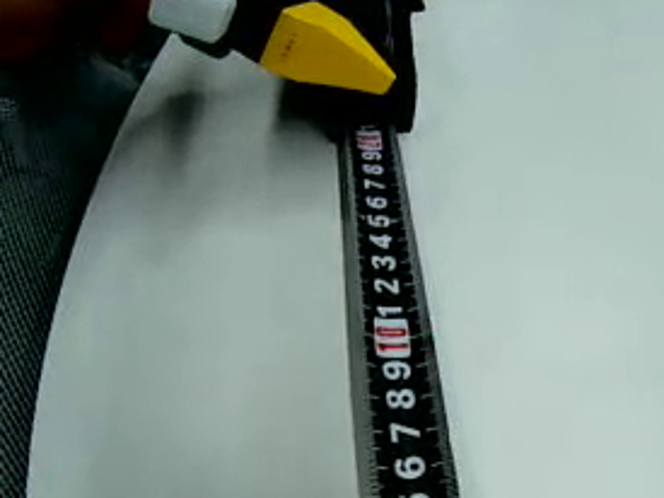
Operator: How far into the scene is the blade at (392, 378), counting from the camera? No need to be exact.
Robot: 128 millimeters
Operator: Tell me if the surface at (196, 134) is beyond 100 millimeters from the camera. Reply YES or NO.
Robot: YES
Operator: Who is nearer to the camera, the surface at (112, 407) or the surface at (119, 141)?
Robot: The surface at (112, 407)
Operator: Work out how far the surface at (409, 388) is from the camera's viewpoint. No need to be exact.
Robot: 126 millimeters
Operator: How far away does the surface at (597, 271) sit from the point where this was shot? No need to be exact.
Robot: 155 millimeters
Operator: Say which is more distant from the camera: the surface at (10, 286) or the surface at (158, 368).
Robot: The surface at (10, 286)
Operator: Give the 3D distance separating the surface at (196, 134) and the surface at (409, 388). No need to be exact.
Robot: 180 millimeters
